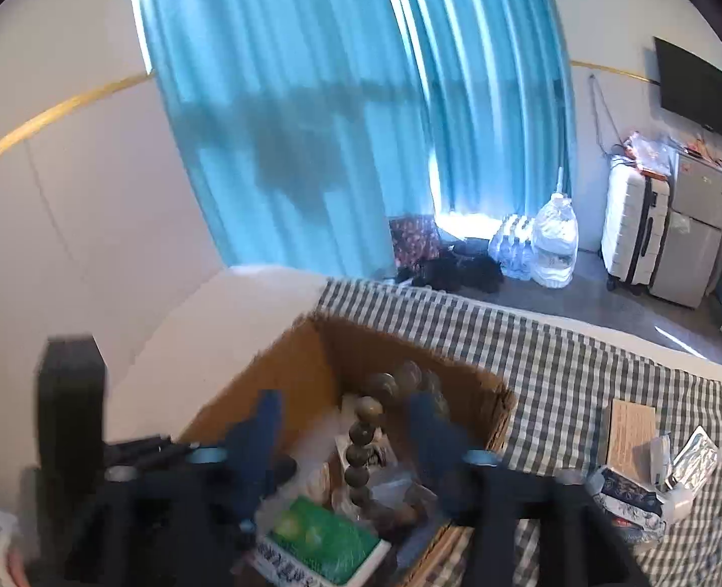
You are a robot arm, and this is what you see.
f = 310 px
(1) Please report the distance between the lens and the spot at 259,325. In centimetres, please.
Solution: 53.6 centimetres, roughly.
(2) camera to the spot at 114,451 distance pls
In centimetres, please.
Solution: Somewhere near 12.8 centimetres.
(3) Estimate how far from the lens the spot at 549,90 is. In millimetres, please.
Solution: I'd estimate 1212 millimetres.
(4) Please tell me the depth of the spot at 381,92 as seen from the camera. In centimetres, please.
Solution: 132.4 centimetres or so.
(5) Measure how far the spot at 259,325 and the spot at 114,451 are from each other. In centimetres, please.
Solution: roughly 41.0 centimetres
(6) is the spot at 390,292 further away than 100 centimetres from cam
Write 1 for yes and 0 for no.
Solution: 0
